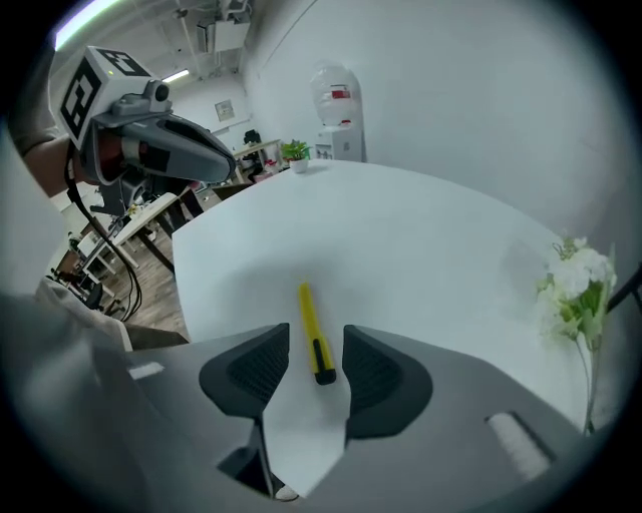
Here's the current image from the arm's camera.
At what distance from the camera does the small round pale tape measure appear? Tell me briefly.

I don't see any small round pale tape measure in this image.

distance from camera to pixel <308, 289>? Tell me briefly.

Pixel <308, 289> lies at roughly 0.157m from the camera.

